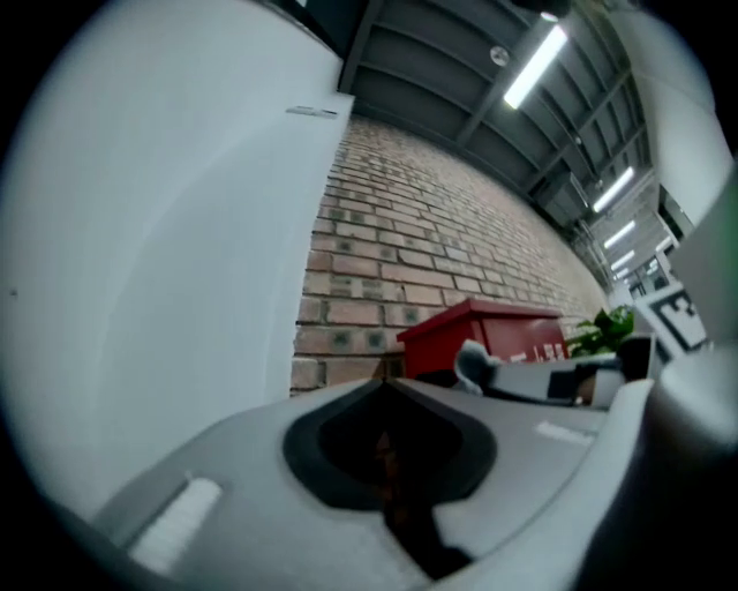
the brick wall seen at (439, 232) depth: 61.2 centimetres
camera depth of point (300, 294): 34.1 centimetres
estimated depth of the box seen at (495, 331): 19.3 centimetres
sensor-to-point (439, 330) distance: 24.4 centimetres
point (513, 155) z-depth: 159.4 centimetres
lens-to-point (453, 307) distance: 20.6 centimetres
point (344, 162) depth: 65.0 centimetres
